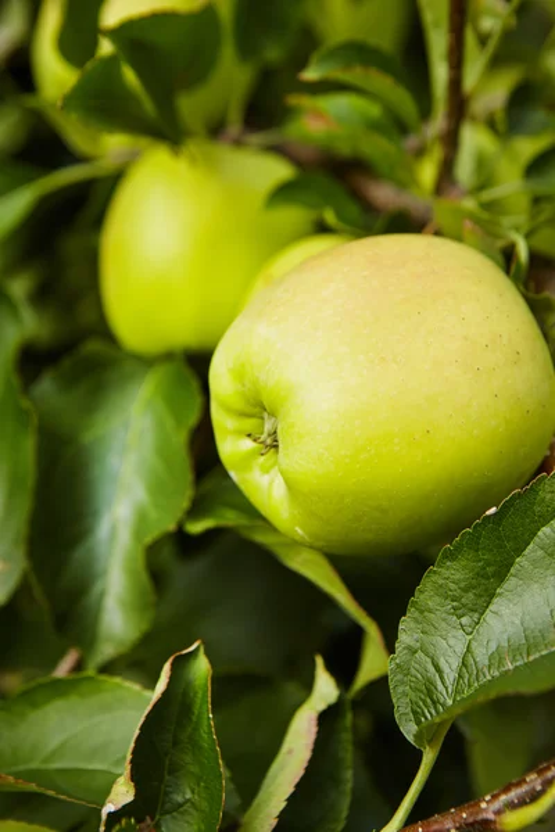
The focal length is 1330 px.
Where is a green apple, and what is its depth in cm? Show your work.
Pixel: (192, 243)
Edge pixels: (120, 340), (255, 151)
Span in the image = √((255 − 120)² + (340 − 151)²) = 232 px
Actual span ≈ 7.2 cm
Depth = focal length × actual span / span in the image = 1330 × 7.2 / 232 = 41.3 cm
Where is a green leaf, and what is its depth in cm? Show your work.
Pixel: (108, 488)
Edge pixels: (89, 663), (122, 352)
Span in the image = √((122 − 89)² + (663 − 352)²) = 313 px
Actual span ≈ 9.3 cm
Depth = focal length × actual span / span in the image = 1330 × 9.3 / 313 = 39.5 cm
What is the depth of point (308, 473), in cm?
31.4
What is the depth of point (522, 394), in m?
0.316
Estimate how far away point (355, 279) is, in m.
0.325
